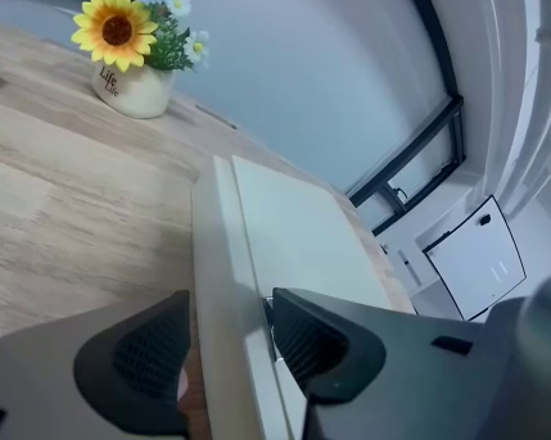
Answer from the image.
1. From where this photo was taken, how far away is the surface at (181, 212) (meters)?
0.180
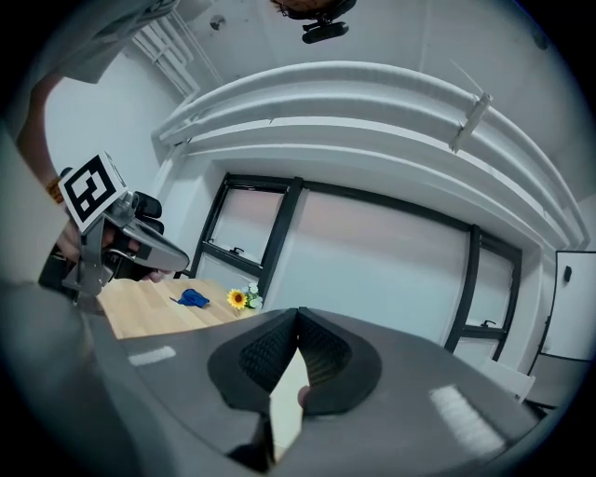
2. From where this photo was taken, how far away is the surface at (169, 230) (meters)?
1.238
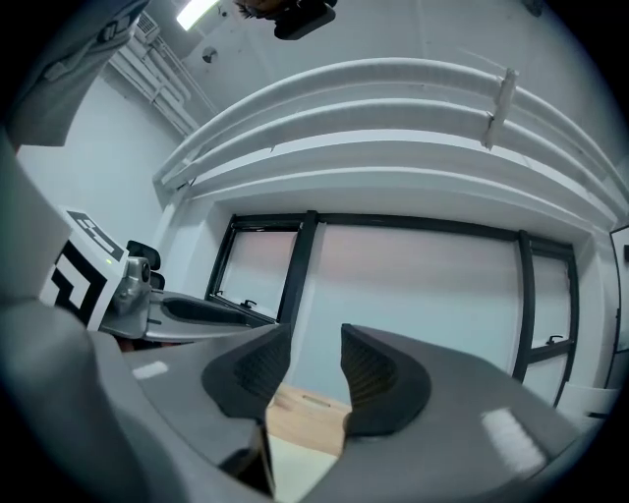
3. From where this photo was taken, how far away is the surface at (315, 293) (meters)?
0.985
